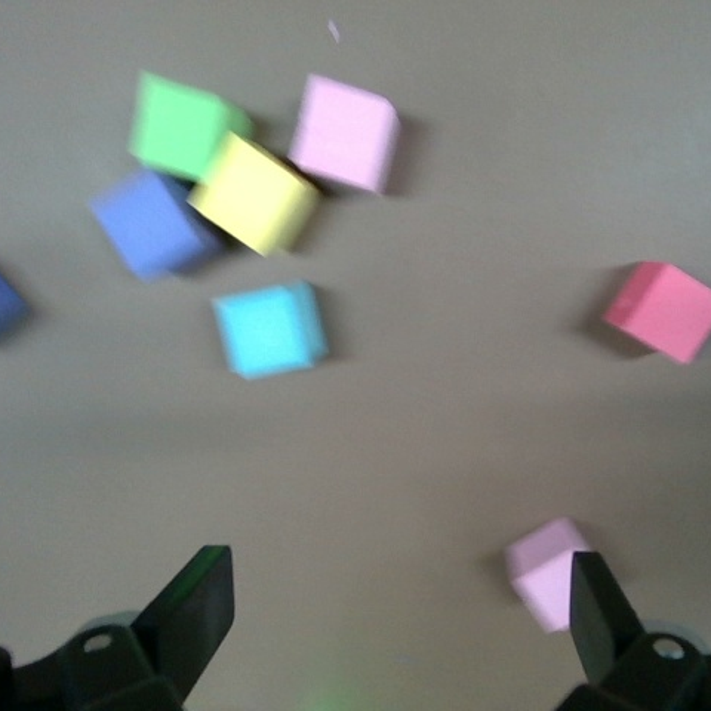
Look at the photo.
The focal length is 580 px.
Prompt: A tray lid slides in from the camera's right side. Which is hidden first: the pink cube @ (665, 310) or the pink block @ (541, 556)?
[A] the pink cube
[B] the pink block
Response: [A] the pink cube

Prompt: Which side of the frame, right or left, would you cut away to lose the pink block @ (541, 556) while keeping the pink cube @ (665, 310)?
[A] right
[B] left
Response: [B] left

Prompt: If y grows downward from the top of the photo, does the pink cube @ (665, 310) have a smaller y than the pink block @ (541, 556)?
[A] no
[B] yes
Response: [B] yes

